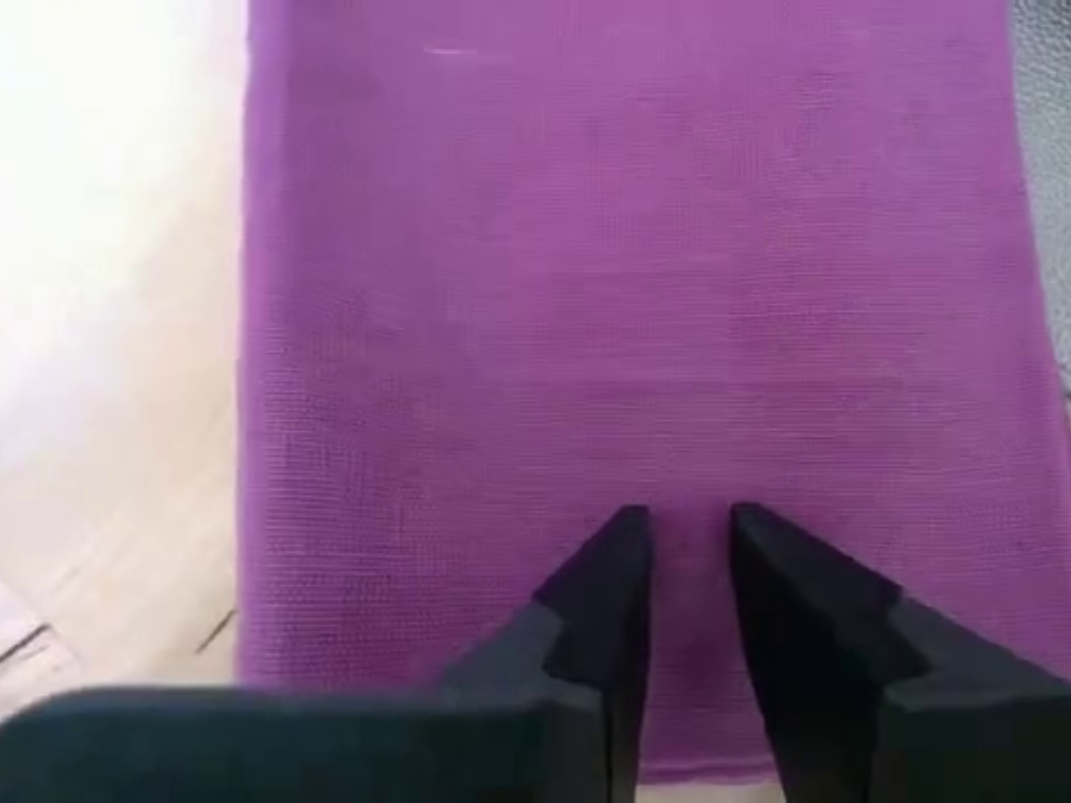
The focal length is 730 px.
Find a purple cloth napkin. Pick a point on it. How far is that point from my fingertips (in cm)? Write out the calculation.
Where the fingertips would meet: at (693, 536), depth ≈ 11.0 cm
Purple cloth napkin: at (643, 277), depth ≈ 11.8 cm
Ahead = object depth - fingertip depth = 11.8 - 11.0 = 0.8 cm
Right of the fingertips ≈ -0.7 cm
Down from the fingertips ≈ -4.1 cm
Straight-line distance = sqrt(ahead^2 + right^2 + down^2) = sqrt(0.8^2 + (-0.7)^2 + (-4.1)^2) = 4.2 cm
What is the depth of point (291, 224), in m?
0.12
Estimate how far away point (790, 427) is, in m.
0.12
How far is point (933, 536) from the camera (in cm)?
11.3
